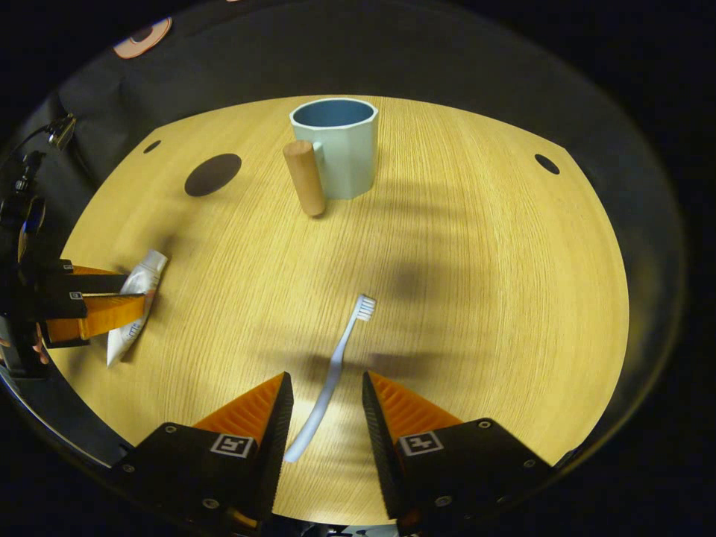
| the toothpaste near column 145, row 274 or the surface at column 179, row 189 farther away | The surface at column 179, row 189. |
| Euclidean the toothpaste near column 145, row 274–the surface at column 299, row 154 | 217 mm. |
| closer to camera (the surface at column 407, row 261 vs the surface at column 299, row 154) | The surface at column 299, row 154. |
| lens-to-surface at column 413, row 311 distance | 202 mm. |
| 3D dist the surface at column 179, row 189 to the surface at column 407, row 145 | 353 mm. |
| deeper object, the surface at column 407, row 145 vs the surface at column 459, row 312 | The surface at column 407, row 145. |
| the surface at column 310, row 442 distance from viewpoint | 152 mm. |
